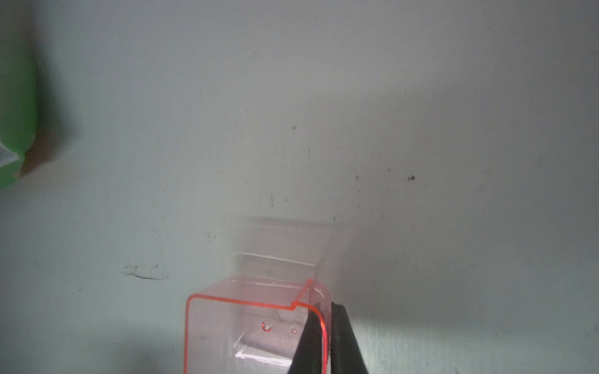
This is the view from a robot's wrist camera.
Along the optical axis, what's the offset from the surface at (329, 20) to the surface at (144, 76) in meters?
about 0.027 metres

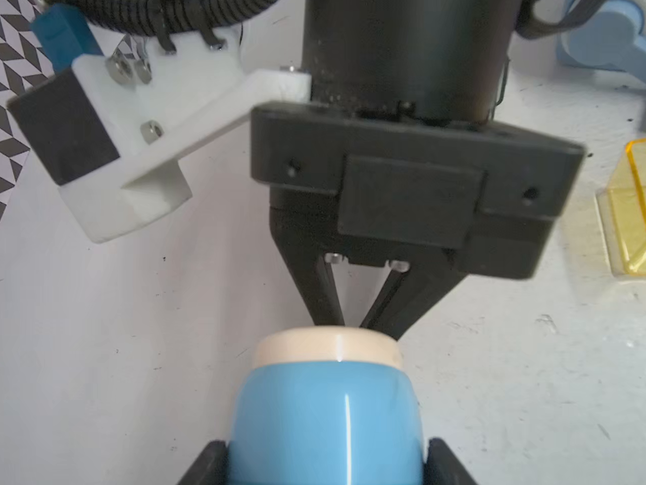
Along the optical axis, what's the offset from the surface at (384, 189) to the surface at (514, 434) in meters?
about 0.070 metres

